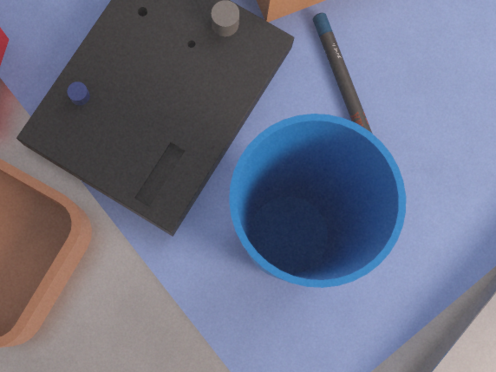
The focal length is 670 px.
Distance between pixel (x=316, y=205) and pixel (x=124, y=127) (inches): 5 inches
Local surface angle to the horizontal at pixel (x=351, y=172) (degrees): 85 deg
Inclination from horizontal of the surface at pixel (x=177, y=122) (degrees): 0 deg
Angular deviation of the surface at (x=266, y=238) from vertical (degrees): 90 deg
